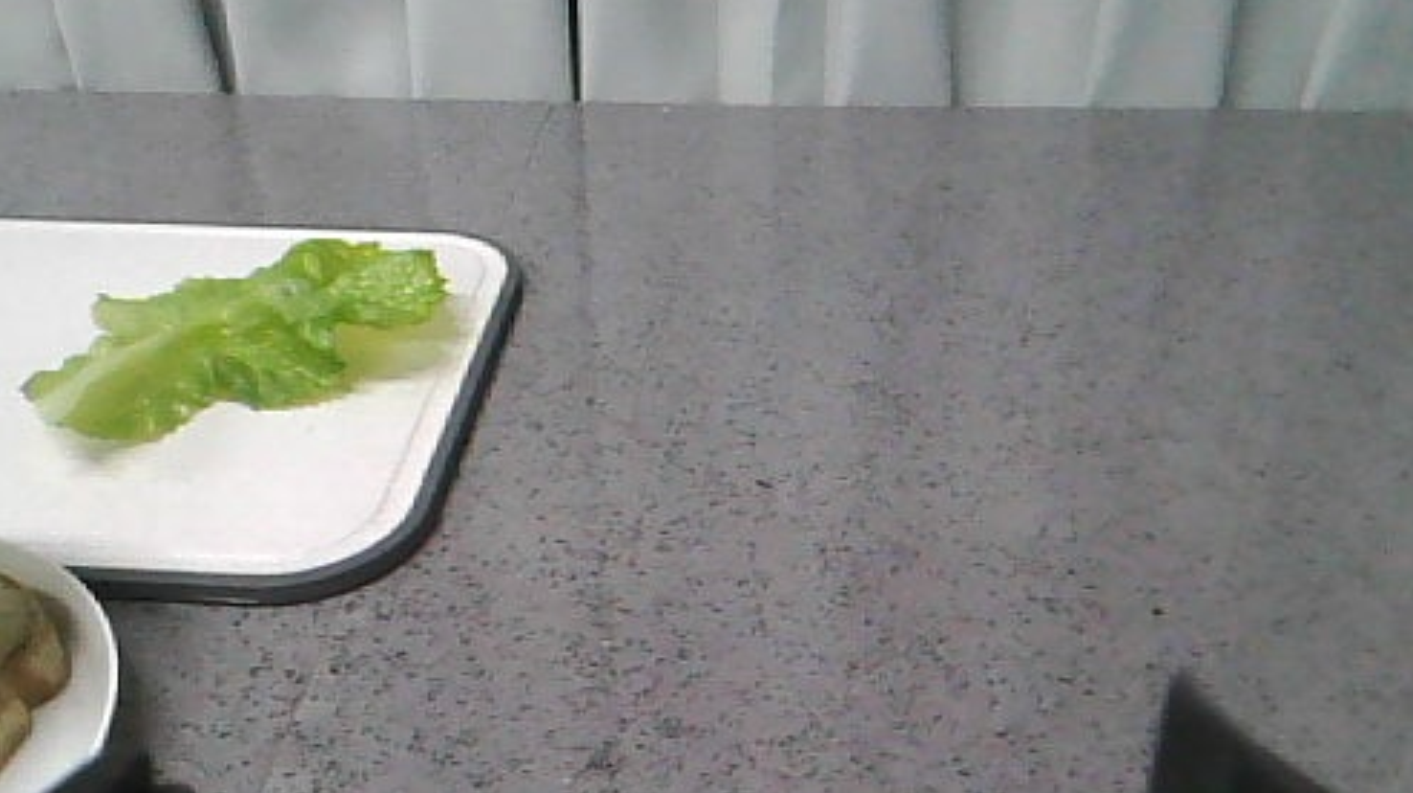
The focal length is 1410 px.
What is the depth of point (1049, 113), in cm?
74.1
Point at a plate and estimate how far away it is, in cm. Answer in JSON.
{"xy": [70, 731], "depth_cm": 36.0}
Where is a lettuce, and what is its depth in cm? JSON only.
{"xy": [248, 340], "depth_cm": 50.8}
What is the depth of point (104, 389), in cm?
47.7
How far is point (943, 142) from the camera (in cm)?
71.3
